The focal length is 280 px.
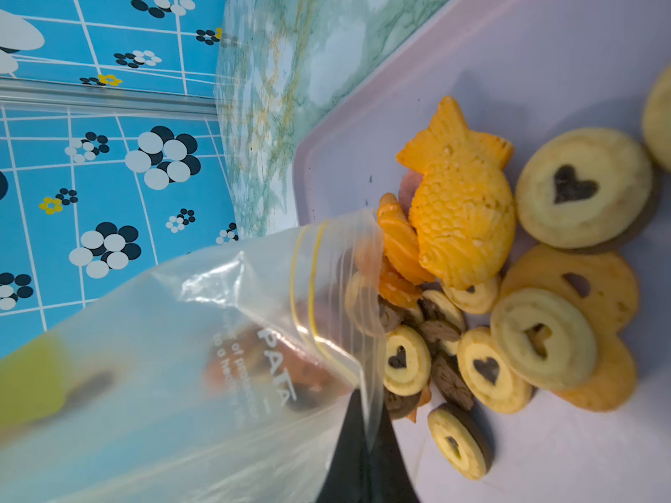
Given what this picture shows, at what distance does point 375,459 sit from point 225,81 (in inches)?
23.62

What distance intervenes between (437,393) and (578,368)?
0.08 meters

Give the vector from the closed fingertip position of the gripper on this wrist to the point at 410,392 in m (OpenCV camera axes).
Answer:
(0.030, 0.017, 0.044)

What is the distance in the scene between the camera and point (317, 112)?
8.94 inches

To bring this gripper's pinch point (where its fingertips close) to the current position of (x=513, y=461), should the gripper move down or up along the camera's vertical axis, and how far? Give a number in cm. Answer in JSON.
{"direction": "down", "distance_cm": 3.5}

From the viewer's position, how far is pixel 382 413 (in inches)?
3.17

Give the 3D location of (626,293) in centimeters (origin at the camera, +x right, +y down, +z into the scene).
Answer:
(7.6, 1.0, 6.7)

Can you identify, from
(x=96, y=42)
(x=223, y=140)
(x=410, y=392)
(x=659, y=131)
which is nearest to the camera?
(x=659, y=131)

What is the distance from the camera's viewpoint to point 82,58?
0.53 metres

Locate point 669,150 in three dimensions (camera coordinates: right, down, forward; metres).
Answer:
(0.076, -0.021, 0.057)

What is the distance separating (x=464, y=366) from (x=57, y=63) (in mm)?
778

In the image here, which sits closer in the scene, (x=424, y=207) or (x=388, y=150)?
(x=424, y=207)

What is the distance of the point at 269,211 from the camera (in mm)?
393

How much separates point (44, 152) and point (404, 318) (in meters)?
0.79

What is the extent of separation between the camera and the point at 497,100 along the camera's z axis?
0.326 feet

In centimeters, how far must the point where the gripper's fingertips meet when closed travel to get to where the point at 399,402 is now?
5.7

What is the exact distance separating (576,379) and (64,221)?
820 mm

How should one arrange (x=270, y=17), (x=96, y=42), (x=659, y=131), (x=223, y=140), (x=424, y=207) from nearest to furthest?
1. (x=659, y=131)
2. (x=424, y=207)
3. (x=270, y=17)
4. (x=96, y=42)
5. (x=223, y=140)

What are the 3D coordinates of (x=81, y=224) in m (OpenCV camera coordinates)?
(-0.522, -0.054, 0.623)

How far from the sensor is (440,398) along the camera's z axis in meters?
0.14

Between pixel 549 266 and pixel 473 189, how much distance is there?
3.2cm

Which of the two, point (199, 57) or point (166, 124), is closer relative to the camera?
point (199, 57)

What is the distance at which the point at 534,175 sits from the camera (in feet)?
0.26

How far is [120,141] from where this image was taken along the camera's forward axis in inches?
25.73

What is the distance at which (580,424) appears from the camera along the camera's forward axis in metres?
0.09

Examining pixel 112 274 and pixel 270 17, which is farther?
pixel 112 274

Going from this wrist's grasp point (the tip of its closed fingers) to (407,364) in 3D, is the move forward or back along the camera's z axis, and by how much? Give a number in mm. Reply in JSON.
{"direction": "forward", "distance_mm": 41}
